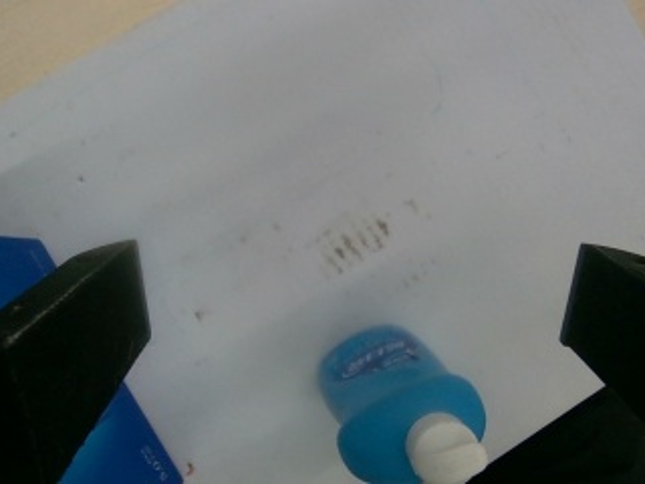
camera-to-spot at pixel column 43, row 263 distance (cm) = 34.8
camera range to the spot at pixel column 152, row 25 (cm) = 37.6
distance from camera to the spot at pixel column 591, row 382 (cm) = 41.5
